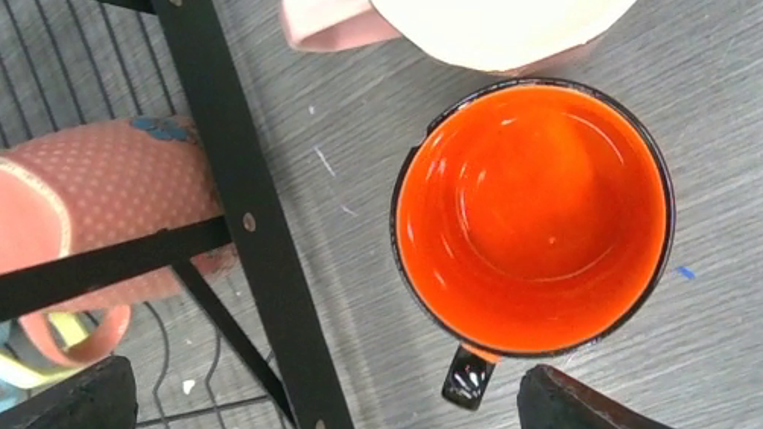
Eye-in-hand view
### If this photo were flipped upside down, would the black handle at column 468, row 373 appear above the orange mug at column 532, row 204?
yes

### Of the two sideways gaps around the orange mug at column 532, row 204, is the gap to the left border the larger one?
yes

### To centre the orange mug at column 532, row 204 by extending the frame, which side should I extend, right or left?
right

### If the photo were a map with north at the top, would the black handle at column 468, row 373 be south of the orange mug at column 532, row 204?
yes

